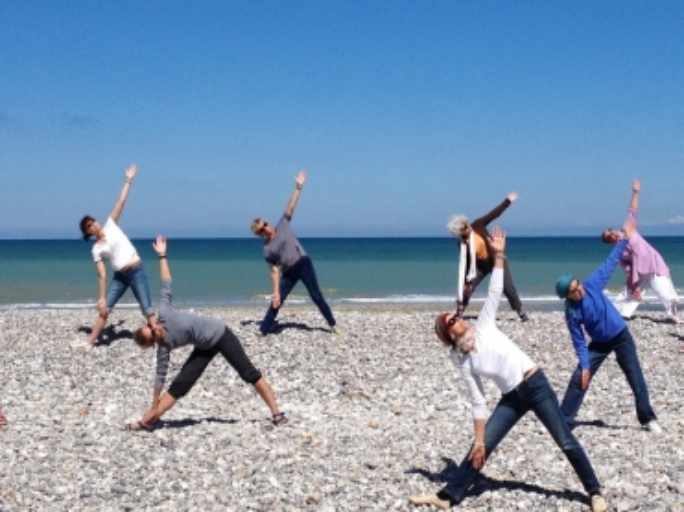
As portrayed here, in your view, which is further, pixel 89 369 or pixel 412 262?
pixel 412 262

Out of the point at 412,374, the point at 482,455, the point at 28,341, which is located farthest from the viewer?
the point at 28,341

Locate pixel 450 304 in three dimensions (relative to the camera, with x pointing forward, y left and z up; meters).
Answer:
(27.84, -3.33, -1.49)

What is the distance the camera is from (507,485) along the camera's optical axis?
321 inches

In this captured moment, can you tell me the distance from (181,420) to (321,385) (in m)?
3.09

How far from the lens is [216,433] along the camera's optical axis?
1040cm

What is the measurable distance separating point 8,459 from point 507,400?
5.12m

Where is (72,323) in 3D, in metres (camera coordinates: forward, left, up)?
(19.78, 5.56, -1.39)

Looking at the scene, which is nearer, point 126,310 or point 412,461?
point 412,461

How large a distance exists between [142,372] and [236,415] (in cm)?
380

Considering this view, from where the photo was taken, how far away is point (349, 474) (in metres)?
8.68

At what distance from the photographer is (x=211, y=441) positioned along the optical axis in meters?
10.0

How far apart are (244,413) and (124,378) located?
3.57 m

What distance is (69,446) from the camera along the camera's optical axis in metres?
9.95

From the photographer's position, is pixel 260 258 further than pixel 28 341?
Yes

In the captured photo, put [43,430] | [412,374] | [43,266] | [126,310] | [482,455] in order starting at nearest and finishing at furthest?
[482,455]
[43,430]
[412,374]
[126,310]
[43,266]

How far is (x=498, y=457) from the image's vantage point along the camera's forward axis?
29.4 ft

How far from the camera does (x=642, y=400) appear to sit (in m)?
9.81

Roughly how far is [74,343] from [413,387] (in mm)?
6884

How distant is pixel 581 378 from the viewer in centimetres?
898

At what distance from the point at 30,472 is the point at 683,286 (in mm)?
33090

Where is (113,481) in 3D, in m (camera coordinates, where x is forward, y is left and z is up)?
(8.65, 2.05, -2.04)

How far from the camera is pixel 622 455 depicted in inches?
349
